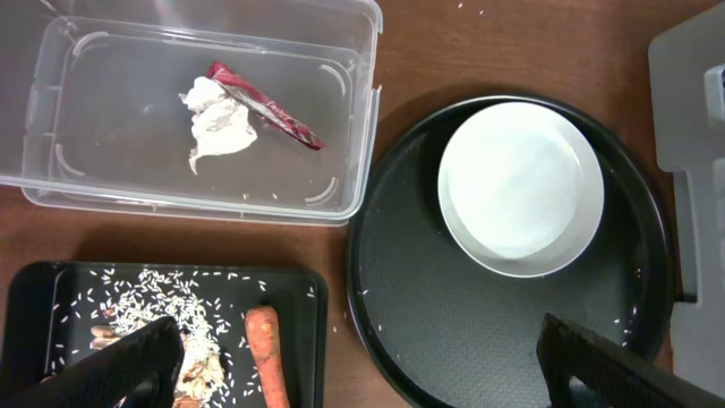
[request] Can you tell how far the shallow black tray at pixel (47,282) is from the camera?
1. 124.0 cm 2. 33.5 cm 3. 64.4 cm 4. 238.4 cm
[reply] 2
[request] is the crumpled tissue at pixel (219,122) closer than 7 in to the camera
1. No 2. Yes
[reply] 1
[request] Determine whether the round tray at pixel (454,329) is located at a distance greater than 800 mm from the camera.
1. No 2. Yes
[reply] 1
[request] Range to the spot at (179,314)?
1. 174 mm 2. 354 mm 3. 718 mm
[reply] 2
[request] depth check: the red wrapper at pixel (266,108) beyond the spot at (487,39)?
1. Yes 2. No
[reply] 2
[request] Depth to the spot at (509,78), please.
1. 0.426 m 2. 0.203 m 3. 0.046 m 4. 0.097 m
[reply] 1
